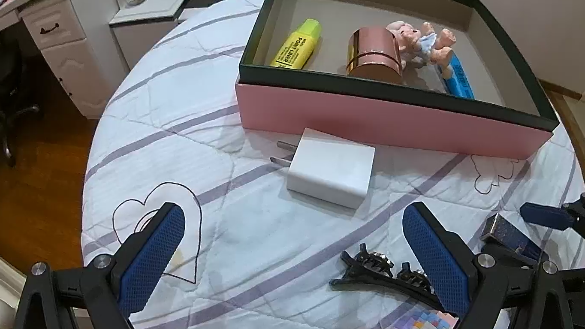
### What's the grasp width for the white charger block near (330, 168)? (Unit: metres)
0.049m

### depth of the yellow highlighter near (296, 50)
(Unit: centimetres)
22.6cm

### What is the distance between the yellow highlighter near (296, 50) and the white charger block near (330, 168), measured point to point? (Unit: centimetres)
11.6cm

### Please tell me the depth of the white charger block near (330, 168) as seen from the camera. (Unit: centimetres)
15.9cm

